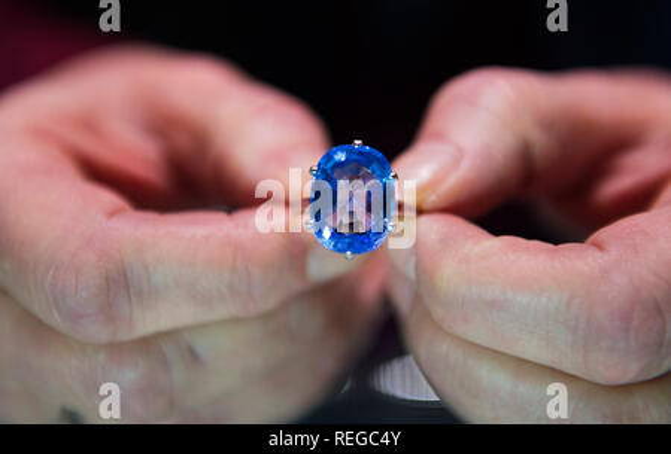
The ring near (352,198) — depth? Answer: around 147 millimetres
